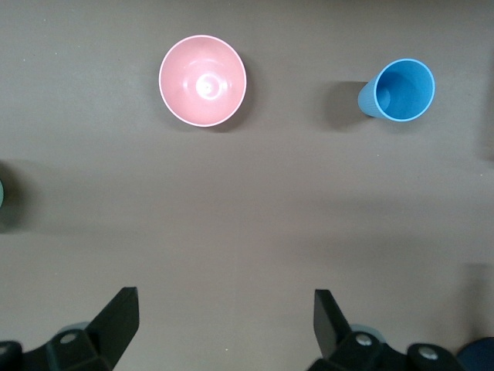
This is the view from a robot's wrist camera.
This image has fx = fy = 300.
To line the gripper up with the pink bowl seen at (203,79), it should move 62 mm to the left and 198 mm up.
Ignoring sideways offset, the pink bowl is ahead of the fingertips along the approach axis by 357 mm.
